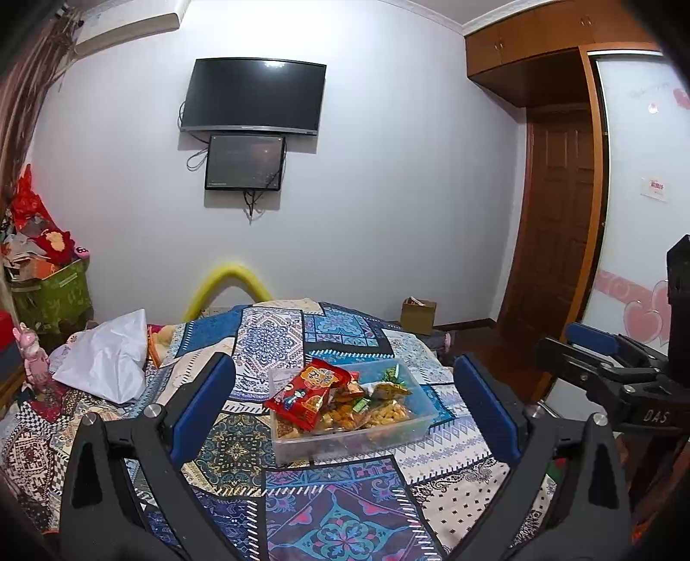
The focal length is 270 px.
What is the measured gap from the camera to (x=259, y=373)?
1.691ft

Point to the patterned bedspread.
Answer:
(337, 509)

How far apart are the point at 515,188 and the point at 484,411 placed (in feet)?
7.90

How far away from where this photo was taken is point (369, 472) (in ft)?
1.04

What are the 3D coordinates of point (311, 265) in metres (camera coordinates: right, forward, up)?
(-0.198, 1.519, 0.079)

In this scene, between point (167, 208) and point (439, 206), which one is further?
point (439, 206)

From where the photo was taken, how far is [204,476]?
0.27 m

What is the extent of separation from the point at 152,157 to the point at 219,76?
0.56 metres

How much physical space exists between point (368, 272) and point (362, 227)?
0.29 meters

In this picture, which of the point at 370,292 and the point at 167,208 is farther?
the point at 370,292

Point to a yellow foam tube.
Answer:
(229, 272)

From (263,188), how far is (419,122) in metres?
1.06

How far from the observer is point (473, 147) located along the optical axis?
5.266 feet

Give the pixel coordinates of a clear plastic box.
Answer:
(390, 436)

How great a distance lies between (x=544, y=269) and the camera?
1.64 m

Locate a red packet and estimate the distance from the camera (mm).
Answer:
[308,395], 351 mm

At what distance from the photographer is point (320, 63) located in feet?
3.75

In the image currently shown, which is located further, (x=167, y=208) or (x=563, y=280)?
(x=563, y=280)

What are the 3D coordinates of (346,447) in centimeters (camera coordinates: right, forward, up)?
(0.1, 33.7, -25.0)

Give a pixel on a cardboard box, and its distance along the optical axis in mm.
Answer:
(418, 315), 1495 mm

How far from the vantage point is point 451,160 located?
1.58 metres

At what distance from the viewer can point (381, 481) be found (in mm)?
300
